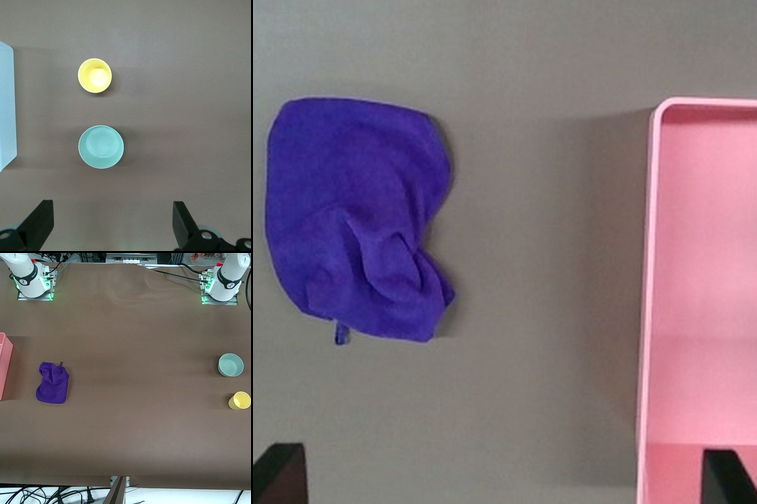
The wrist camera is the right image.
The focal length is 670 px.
Guess how far the spot at (510, 413) is from the lens.
A. 395mm B. 615mm C. 958mm
-> B
Guess how far the purple cloth located at (361, 221) is from the lens.
A. 546mm B. 282mm
-> A
Guess how far the spot at (491, 395) is from the lens.
A. 916mm B. 612mm
-> B
Guess how far the spot at (423, 282) is from the lens.
A. 562mm B. 1708mm C. 322mm D. 980mm
-> A
Guess how far the spot at (723, 54) is from the lens.
A. 963mm B. 3343mm C. 1794mm D. 517mm
-> D
Guess how far the spot at (437, 75) is from the lens.
A. 387mm B. 544mm C. 275mm D. 764mm
-> B
How far from the camera would you say the spot at (551, 350) is?
A. 303mm B. 596mm C. 154mm D. 79mm
-> B
